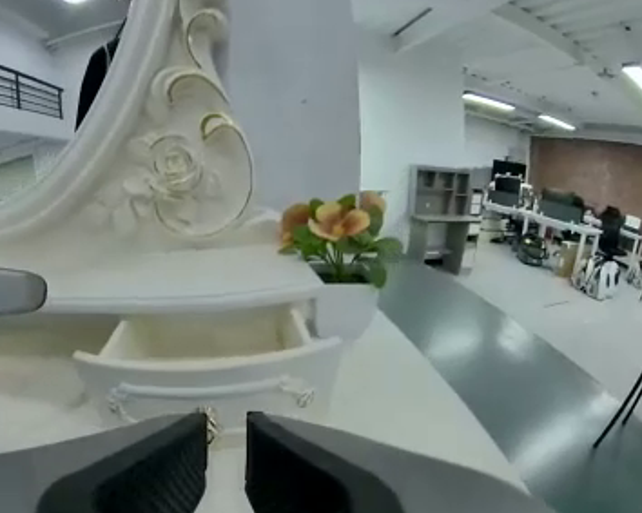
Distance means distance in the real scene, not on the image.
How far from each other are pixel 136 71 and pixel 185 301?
0.794 ft

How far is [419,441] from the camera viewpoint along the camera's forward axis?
182 millimetres

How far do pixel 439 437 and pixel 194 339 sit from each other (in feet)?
0.677

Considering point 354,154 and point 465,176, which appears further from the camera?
point 465,176

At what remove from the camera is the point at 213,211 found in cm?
28.4

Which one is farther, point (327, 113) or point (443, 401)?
point (327, 113)

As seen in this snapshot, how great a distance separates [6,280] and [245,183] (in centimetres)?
23.5

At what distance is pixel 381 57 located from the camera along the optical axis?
297.6 centimetres

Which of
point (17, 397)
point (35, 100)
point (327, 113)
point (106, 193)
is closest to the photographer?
point (17, 397)

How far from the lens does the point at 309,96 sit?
320mm

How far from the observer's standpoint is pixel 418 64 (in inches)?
122.52

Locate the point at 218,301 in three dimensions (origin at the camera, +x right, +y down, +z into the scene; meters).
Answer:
(-0.071, 0.032, 0.181)

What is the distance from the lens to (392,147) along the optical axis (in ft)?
10.801

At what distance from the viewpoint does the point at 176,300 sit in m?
0.174

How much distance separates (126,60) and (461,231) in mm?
3946

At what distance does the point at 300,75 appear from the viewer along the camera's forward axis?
12.15 inches

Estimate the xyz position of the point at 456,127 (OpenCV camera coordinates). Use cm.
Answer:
(180.3, -162.8, 348.6)
